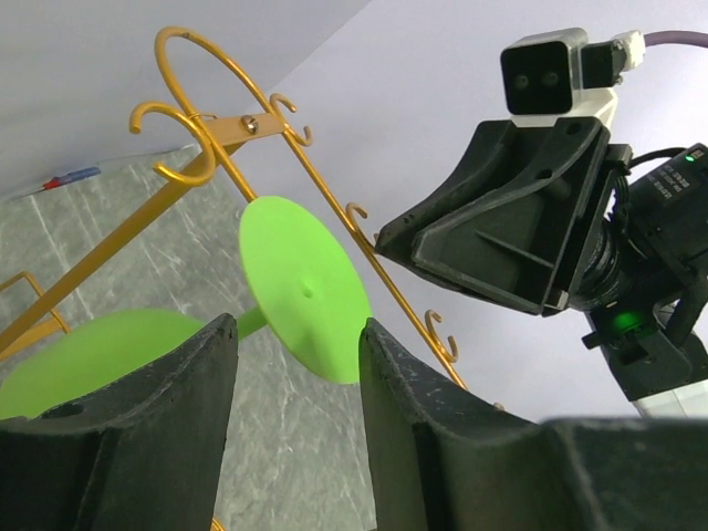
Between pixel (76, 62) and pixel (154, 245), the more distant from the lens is pixel (154, 245).
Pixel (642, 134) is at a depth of 0.668 m.
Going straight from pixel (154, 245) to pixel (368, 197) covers 0.348 m.
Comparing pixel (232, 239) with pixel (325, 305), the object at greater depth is pixel (232, 239).
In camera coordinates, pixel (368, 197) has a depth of 0.783 m.
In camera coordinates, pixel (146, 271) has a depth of 0.561 m.
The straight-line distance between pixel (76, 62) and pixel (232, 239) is 0.396 m.
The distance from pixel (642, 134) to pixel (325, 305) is 0.659 m.
